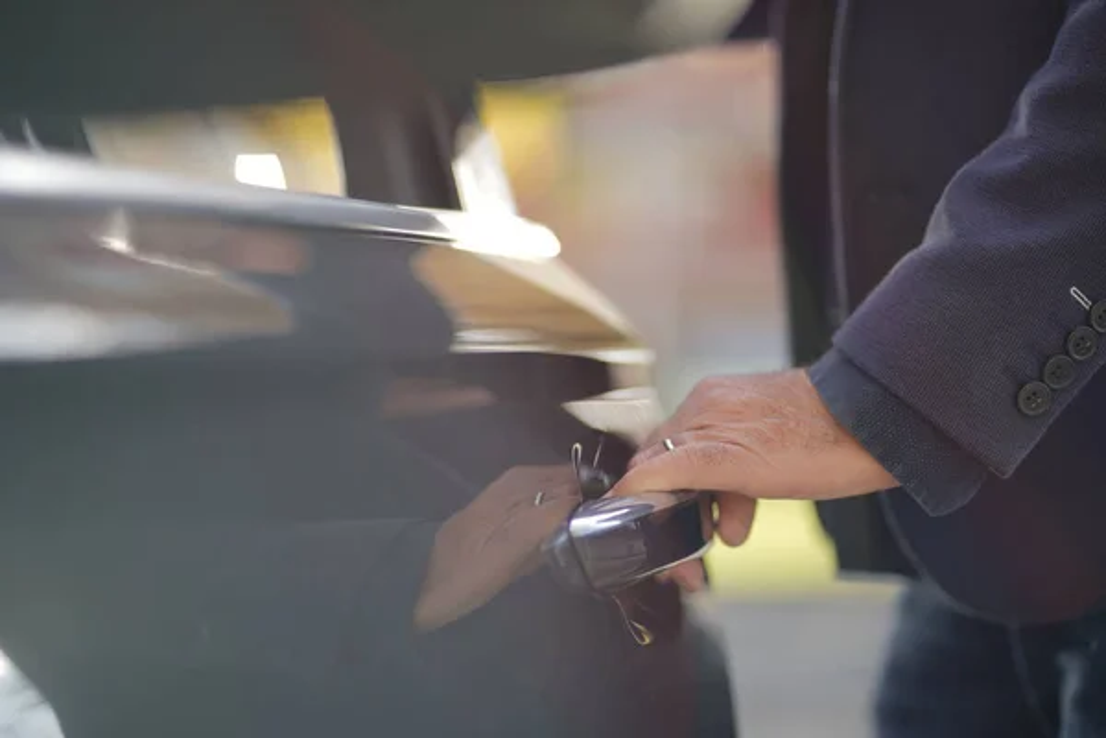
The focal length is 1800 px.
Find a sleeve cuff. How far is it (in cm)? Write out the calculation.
Pixel: (898, 436)
Edge pixels: (817, 362), (970, 499)
Span in pixels = sqrt((970 - 817)^2 + (499 - 362)^2) = 205 px
Physical span ≈ 11.0 cm
Distance = focal length * physical span / span in pixels = 1800 * 11.0 / 205 = 96.6 cm
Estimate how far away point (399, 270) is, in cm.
90.0
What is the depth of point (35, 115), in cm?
87.3
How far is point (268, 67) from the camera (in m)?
1.002
